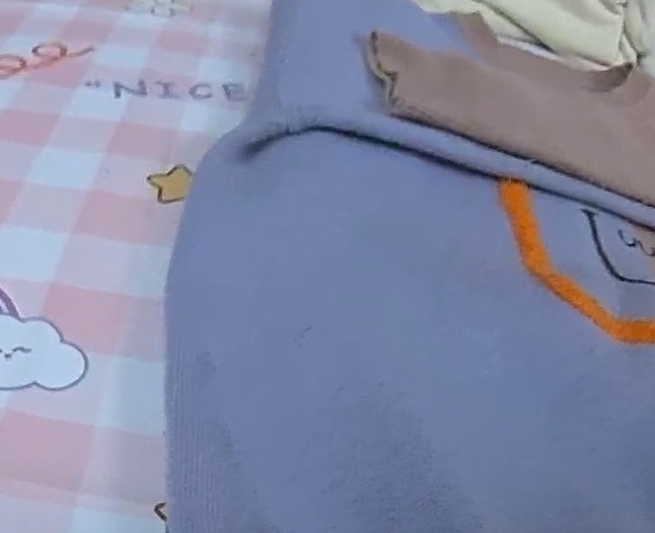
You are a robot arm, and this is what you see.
**How do point (173, 130) and point (56, 248) compare, which is closer to the camera?**
point (56, 248)

**what's the real distance point (51, 134) to point (173, 130)
Measure in centimetres. A rough figure will do.**
approximately 5 centimetres

**Need depth of point (253, 320) from the camera. Measure in centimetres. A rough figure will do.**
approximately 22 centimetres

**From the camera's point of view, how much farther is point (51, 134) than point (65, 255)? Measure in centimetres. A rough figure will do.**
approximately 5 centimetres

**Looking at this photo, what's the depth of point (625, 3)? Measure in centimetres. A rough figure will do.**
approximately 52 centimetres

**Work out how far point (371, 6) is from the camera's viewpoint. Measure in centimetres. A rough figure will do.**
approximately 40 centimetres

**Estimate the true distance between point (253, 320) and point (65, 255). Measure in centimetres. A rough figure will do.**
approximately 7 centimetres

